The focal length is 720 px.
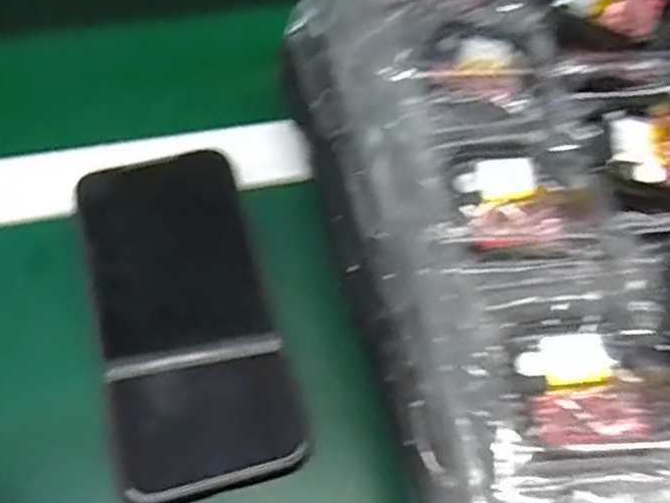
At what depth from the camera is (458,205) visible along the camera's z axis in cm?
24.5

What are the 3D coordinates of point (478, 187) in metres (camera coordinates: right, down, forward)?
(0.047, -0.021, 0.244)

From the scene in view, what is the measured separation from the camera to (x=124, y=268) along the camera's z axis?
325mm

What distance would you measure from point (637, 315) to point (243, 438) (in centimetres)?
15.4

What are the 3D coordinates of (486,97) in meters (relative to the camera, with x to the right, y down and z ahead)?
(0.053, -0.055, 0.261)

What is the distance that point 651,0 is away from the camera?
0.931ft

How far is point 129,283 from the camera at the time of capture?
32.1cm

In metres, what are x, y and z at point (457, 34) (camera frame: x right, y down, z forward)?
(0.047, -0.085, 0.286)

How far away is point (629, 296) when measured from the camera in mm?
221

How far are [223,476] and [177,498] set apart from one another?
1.9cm

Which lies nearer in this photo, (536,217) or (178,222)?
(536,217)

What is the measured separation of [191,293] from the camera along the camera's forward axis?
1.052ft

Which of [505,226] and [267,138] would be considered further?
[267,138]

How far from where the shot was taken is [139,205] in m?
0.35

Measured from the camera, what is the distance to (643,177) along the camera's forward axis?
239 millimetres

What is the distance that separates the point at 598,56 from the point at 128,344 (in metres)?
0.22

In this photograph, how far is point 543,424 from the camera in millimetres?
200

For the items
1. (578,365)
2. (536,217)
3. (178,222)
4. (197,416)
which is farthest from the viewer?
(178,222)

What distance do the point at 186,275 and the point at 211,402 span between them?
0.06 meters

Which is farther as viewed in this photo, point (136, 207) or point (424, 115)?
point (136, 207)

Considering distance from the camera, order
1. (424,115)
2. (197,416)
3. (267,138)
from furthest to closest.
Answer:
(267,138) → (197,416) → (424,115)

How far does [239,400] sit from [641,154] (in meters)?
0.17

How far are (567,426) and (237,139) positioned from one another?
0.24m
